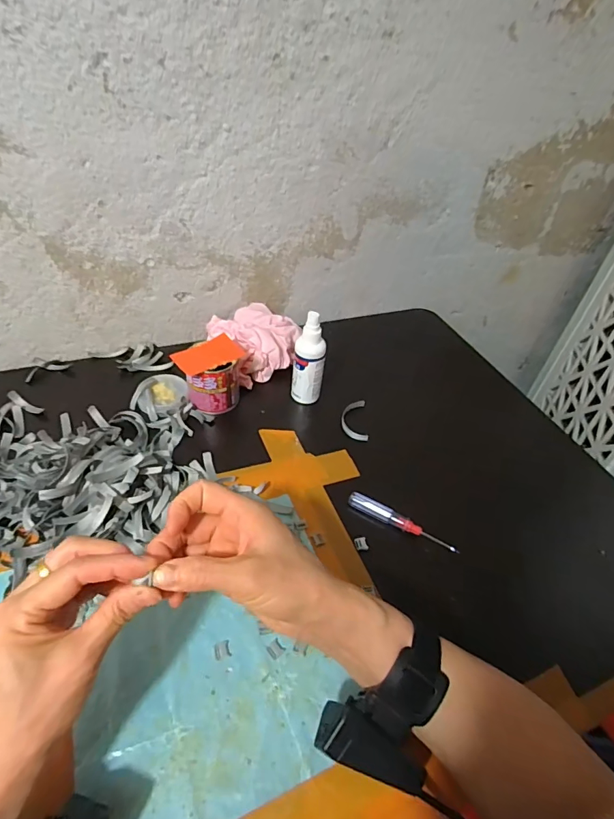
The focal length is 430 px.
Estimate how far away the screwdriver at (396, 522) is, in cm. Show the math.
Edges: (348, 497), (458, 552)
Physical span parallel to the image plane ≈ 13.0 cm
Span in pixels = √((458 − 348)² + (552 − 497)²) = 123 px
Depth = focal length × physical span ÷ span in pixels = 430 × 13.0 ÷ 123 = 45.4 cm
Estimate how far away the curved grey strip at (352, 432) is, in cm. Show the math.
Edges: (356, 401), (360, 442)
Physical span parallel to the image plane ≈ 5.5 cm
Span in pixels = √((360 − 356)² + (442 − 401)²) = 41 px
Depth = focal length × physical span ÷ span in pixels = 430 × 5.5 ÷ 41 = 57.7 cm
